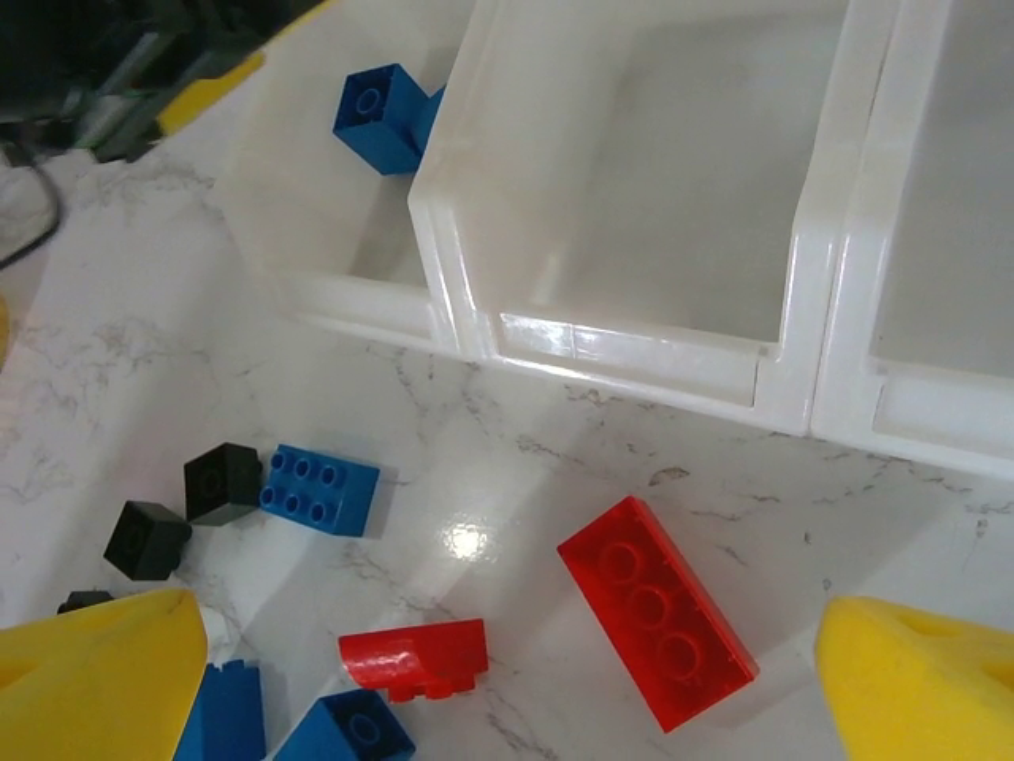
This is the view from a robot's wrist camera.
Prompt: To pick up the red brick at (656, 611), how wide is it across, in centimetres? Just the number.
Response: 3.4

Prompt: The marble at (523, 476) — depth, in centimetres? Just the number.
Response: 25.0

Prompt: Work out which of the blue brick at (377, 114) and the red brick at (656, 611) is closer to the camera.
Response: red brick

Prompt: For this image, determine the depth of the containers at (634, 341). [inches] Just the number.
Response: 7.7

